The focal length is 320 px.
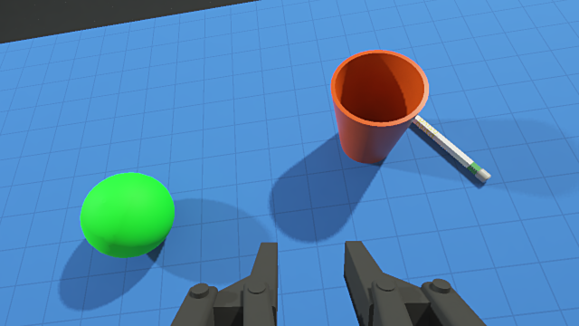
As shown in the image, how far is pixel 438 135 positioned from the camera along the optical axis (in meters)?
0.284

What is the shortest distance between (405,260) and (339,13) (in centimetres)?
28.4

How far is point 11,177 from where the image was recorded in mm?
322

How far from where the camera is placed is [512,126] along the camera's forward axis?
11.36 inches

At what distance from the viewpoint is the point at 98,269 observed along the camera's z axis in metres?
0.271

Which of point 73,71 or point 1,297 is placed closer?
point 1,297

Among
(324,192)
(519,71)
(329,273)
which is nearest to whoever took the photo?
(329,273)

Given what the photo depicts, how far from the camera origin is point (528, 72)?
1.022ft

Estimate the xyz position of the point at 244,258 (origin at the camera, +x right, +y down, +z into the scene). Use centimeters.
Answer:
(-3.7, 7.9, 26.2)

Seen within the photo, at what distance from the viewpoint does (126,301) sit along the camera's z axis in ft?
0.845

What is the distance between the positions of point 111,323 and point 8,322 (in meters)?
0.090

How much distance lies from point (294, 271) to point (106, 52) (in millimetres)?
344

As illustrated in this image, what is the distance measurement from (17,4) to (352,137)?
225.3 cm

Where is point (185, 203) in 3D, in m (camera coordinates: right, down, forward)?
(-0.095, 0.037, 0.290)

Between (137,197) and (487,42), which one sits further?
(487,42)

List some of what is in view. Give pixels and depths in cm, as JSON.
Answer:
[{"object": "cup", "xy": [376, 100], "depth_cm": 28.0}, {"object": "pencil", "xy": [452, 149], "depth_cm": 27.6}, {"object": "ball", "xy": [127, 215], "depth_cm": 22.3}]

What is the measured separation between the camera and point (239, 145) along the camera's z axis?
1.018 feet

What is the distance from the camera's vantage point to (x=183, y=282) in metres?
0.259
